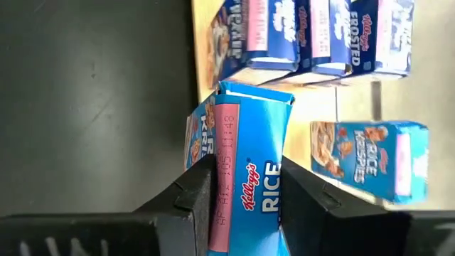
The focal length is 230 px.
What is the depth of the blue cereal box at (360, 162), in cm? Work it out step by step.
Real size: about 12.3 cm
Edges: (311, 162), (426, 162)
Apparent size = 426 - 311 = 115 px
Depth = focal length * real size / apparent size = 230 * 12.3 / 115 = 24.6 cm
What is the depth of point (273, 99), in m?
0.09
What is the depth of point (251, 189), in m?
0.09
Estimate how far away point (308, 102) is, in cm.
32.1
